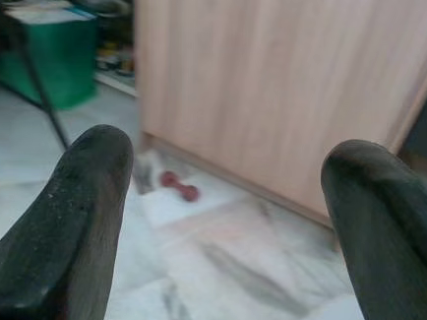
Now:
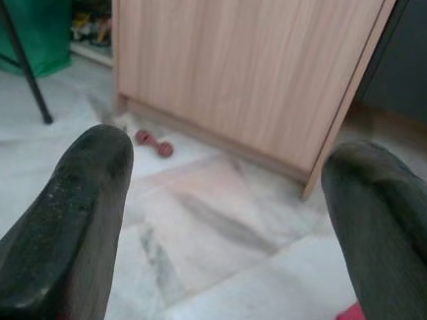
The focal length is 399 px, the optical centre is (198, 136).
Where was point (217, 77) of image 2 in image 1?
[246, 123]
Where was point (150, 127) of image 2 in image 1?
[175, 166]
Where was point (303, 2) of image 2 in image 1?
[340, 54]
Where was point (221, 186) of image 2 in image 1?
[249, 235]
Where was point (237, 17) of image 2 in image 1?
[267, 65]
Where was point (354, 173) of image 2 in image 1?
on the gripper
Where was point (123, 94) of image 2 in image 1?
[147, 132]
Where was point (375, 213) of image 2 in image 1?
on the gripper
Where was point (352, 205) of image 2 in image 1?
on the gripper
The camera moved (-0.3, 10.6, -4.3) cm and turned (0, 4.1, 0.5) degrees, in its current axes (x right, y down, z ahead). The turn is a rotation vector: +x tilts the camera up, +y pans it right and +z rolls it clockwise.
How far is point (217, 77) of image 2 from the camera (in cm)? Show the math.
Same point in image 1: (246, 123)
Lens distortion: small
Without the rotation = (246, 123) rotated by (0, -4.1, -0.5) degrees = (217, 123)
Disparity in y = 123 − 77 = 46 px
Pixels from centre = 123 − 136 = -13 px
Depth = (focal length × move down − pixels from centre × move ahead) / disparity = (399 × 10.6 − (-13) × (-4.3)) / 46 = (4229.4 − 55.9) / 46 = 4173.5 / 46 = 90.7 cm
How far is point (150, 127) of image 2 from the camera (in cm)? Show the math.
Same point in image 1: (175, 166)
Lens distortion: small
Without the rotation = (175, 166) rotated by (0, -4.1, -0.5) degrees = (146, 167)
Disparity in y = 167 − 127 = 40 px
Pixels from centre = 167 − 136 = 31 px
Depth = (focal length × move down − pixels from centre × move ahead) / disparity = (399 × 10.6 − 31 × (-4.3)) / 40 = (4229.4 − (-133.3)) / 40 = 4362.7 / 40 = 109.1 cm
